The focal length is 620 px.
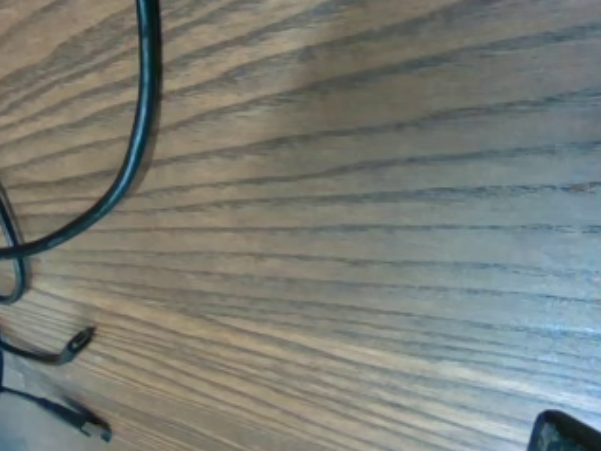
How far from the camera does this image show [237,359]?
22.0 cm

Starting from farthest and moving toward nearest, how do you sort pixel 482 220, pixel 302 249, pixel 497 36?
pixel 302 249 → pixel 482 220 → pixel 497 36

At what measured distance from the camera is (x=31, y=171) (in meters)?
0.228

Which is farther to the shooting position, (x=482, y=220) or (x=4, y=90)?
(x=4, y=90)

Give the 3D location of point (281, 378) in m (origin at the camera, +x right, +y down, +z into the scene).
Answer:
(-0.007, 0.052, 0.213)

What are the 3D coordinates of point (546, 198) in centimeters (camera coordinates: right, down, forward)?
(4.9, -0.6, 12.9)

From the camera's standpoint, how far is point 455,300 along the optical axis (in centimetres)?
15.5

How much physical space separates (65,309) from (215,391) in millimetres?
88

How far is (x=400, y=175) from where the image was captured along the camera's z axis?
0.143m

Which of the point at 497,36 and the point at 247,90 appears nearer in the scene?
the point at 497,36

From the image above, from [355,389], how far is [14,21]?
0.158 meters

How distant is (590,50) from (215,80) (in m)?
0.085

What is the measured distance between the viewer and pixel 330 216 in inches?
6.34

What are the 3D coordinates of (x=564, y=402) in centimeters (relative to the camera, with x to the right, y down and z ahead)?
(6.2, 4.2, 15.5)

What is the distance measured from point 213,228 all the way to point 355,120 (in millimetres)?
66

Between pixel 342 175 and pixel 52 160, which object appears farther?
pixel 52 160

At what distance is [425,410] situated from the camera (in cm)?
18.3

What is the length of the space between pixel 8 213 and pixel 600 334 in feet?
0.746

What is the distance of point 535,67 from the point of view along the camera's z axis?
11.6 cm

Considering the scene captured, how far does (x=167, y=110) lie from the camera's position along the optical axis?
0.562ft

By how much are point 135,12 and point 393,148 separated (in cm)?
7.7

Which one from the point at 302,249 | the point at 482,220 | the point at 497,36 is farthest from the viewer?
the point at 302,249

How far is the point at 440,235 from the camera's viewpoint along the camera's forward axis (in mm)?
147
